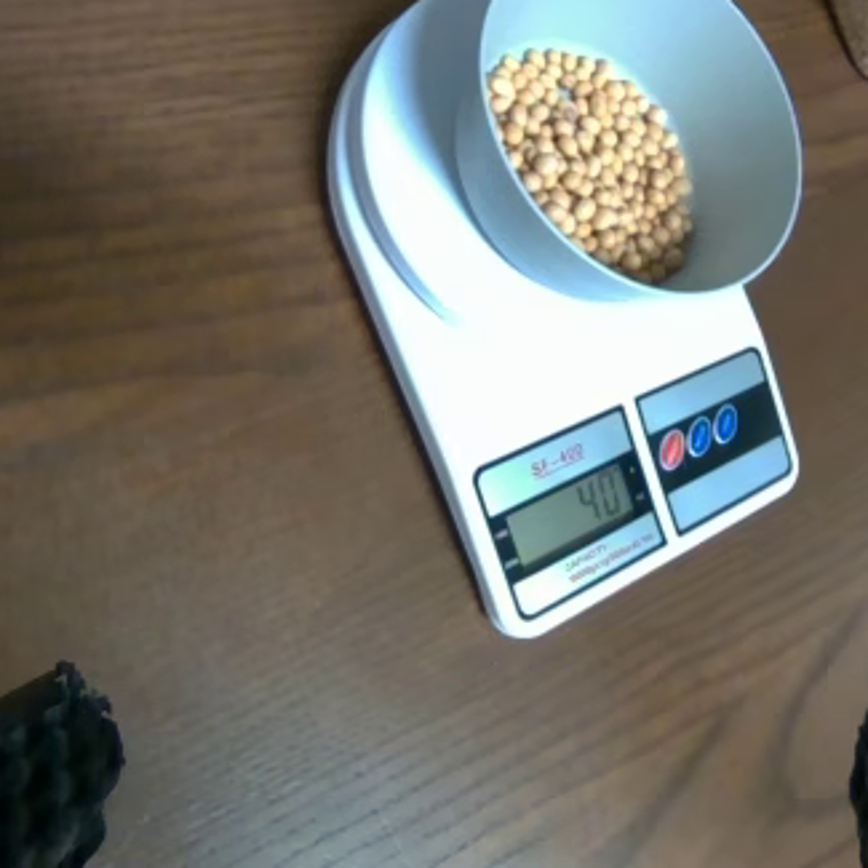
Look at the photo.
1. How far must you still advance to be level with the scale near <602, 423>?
~21.4 cm
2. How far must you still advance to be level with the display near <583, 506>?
~19.6 cm
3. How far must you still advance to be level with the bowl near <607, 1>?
~26.1 cm
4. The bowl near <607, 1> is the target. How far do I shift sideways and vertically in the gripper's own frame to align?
right: 4.0 cm, up: 7.2 cm
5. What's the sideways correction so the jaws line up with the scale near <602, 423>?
right: 4.0 cm
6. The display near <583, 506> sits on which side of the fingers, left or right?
right
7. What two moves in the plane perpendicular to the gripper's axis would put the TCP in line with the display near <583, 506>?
right: 3.3 cm, down: 9.1 cm
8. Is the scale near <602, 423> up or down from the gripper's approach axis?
down
